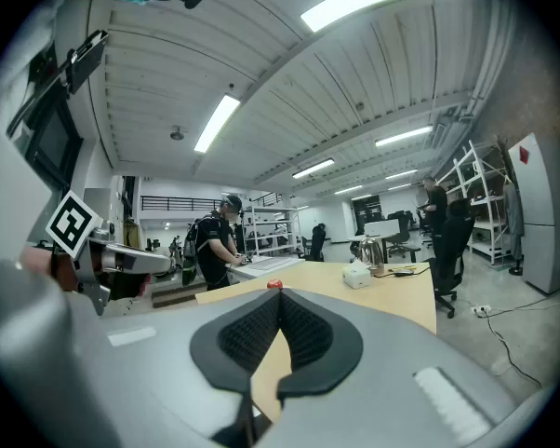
Input: distance camera point [314, 253]
a: 5.8 meters
b: 2.6 meters
Output: b
Input: I want to know how far point [233, 113] is from point [402, 188].
a: 3.0 meters
b: 5.7 meters
Output: b
Input: I want to know how far point [319, 199] is from the camera.
a: 9.5 meters
b: 16.1 meters
c: 3.3 meters
d: 5.6 meters
Output: d
Input: In terms of distance from the camera, by what margin does point [402, 188] exceed point [313, 154]?
a: 0.3 meters
b: 0.6 meters
c: 1.2 meters
d: 0.2 meters
Output: c
Input: Could you estimate how far point [233, 113] is from the camera?
a: 2.2 meters
b: 1.5 meters
Output: b
Input: Give me the depth of point [354, 109].
a: 3.1 meters
b: 1.8 meters
Output: b
